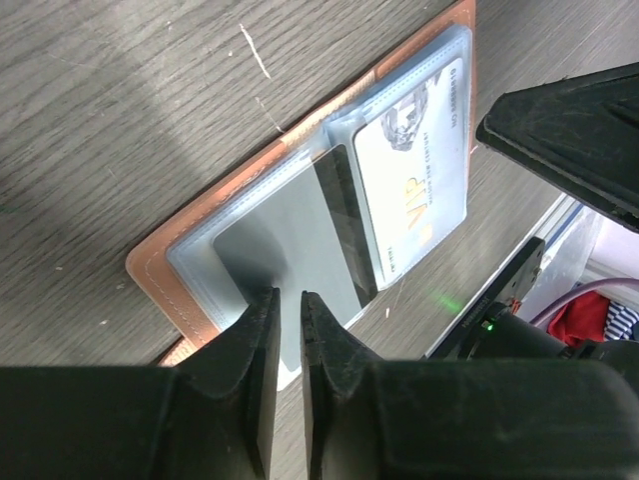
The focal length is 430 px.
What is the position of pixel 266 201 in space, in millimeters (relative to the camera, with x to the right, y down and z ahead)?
(-16, -12, 130)

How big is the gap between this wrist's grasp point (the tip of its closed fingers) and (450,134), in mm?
91

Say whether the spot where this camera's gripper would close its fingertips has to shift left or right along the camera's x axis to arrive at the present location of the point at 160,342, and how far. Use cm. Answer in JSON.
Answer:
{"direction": "left", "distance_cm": 4.0}

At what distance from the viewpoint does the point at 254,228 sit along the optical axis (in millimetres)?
131

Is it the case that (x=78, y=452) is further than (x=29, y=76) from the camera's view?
No

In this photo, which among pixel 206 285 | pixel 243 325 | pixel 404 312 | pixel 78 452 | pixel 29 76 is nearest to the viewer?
pixel 78 452

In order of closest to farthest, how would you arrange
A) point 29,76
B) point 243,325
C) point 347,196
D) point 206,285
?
point 29,76 < point 243,325 < point 206,285 < point 347,196

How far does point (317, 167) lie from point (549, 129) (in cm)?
8.0

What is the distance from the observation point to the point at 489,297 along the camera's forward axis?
0.361 meters

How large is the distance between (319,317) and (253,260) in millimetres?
35

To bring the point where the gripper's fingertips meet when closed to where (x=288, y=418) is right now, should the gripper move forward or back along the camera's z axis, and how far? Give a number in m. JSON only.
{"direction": "forward", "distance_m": 0.071}

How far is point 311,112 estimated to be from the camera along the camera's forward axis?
13.8 cm

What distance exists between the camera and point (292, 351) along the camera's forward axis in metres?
0.171

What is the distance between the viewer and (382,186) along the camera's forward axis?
0.161 meters

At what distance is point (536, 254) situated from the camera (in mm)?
389

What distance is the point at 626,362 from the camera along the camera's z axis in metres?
0.297

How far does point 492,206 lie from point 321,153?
0.191 metres

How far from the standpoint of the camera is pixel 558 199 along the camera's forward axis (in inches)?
15.59

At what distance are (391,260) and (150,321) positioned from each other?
10.5 cm

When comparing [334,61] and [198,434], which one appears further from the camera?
[334,61]

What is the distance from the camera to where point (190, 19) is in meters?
0.099

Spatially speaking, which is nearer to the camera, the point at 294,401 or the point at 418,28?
the point at 418,28

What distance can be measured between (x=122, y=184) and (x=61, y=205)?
15mm

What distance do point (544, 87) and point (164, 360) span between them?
0.155 meters

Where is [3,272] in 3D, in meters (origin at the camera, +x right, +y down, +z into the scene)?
(-0.072, 0.007, 0.093)

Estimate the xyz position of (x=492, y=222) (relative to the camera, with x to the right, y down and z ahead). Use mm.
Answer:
(119, -12, 303)

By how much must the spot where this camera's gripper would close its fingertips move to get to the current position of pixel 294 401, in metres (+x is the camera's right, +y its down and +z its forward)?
(-0.002, 0.063, 0.068)
